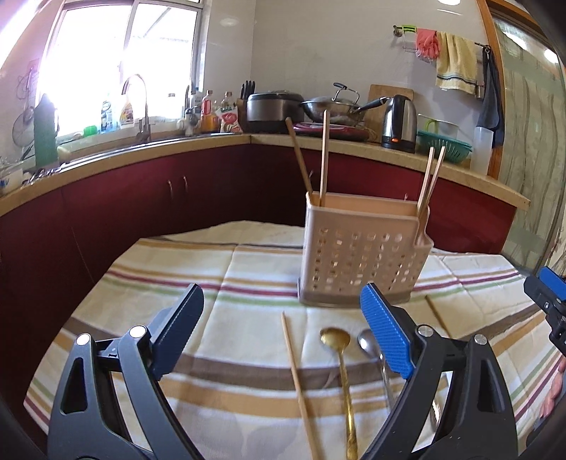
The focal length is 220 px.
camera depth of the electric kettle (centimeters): 67
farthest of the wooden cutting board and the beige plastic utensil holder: wooden cutting board
